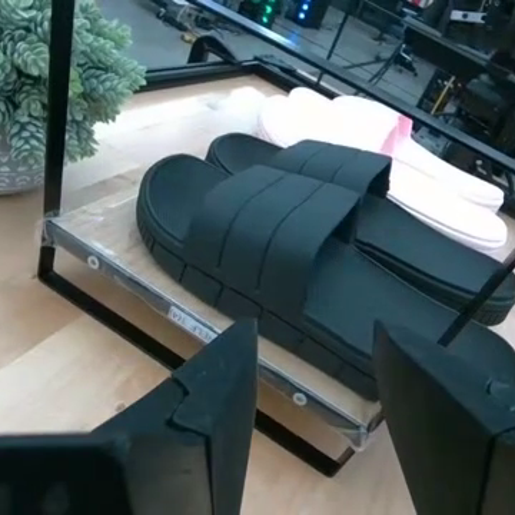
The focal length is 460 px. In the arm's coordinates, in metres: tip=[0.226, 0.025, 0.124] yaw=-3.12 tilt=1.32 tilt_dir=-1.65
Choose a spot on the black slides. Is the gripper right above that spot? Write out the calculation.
Black slides: pixel (303, 231)
Going straight down, the gripper lands: below the image
Error right in the image ≈ 0.017 m
Error up in the image ≈ 0.117 m
Image right, in the arm's axes = (cos(yaw), sin(yaw)) = (cos(-3.12), sin(-3.12)) = (-1.000, -0.022)
Image up, in the arm's axes = (-sin(yaw), cos(yaw)) = (0.022, -1.000)
Move = error right × image right + error up × image up = 0.017 × (-1.000, -0.022) + 0.117 × (0.022, -1.000) = (-0.014, -0.117) m
Target = tip + move = (0.226, 0.025) + (-0.014, -0.117) = (0.212, -0.092) m
Distance to move = √((-0.014)² + (-0.117)²) = 0.118 m
Lined up (within 0.02 m)? 0.118 ≥ 0.02, so no
